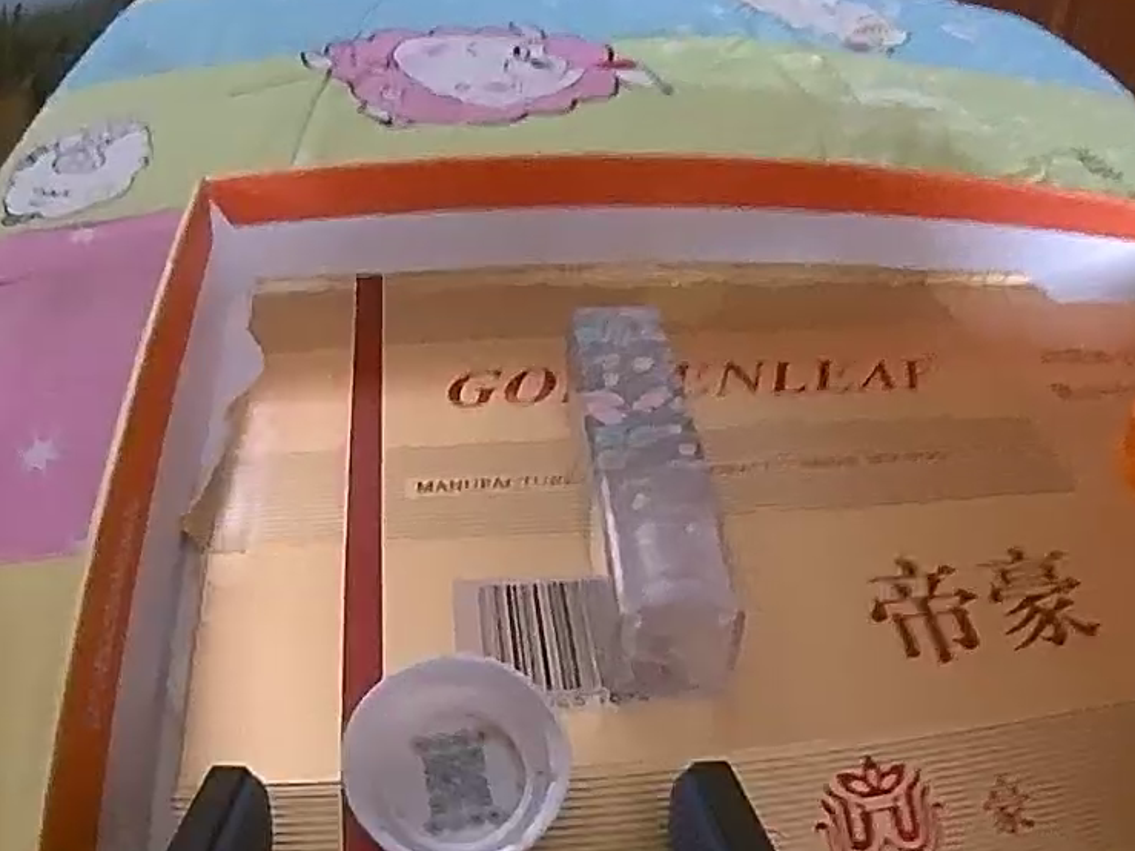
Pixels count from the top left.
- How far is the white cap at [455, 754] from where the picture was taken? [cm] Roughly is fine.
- about 13 cm
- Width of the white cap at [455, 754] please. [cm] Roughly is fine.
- about 3 cm
